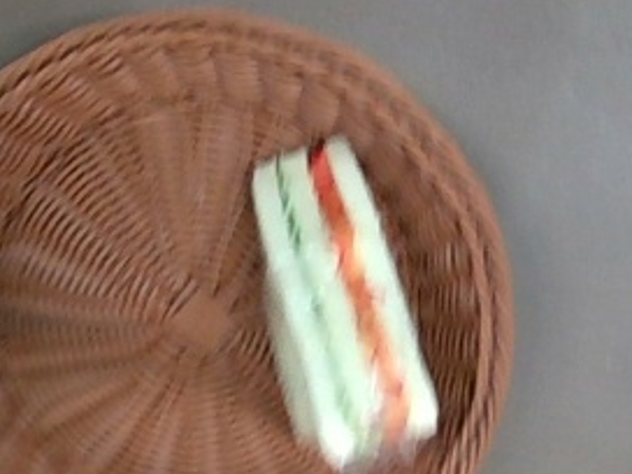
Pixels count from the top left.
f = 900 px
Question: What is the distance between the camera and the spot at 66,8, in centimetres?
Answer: Depth: 44.5 centimetres.

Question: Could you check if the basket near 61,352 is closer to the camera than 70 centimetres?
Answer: Yes.

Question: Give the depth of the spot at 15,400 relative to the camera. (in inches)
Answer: About 17.3 inches from the camera.

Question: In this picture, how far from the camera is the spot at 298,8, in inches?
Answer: Somewhere near 17.6 inches.

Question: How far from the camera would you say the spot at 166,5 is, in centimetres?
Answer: Its depth is about 44.5 centimetres.

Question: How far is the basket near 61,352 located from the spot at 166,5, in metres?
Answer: approx 0.176 metres

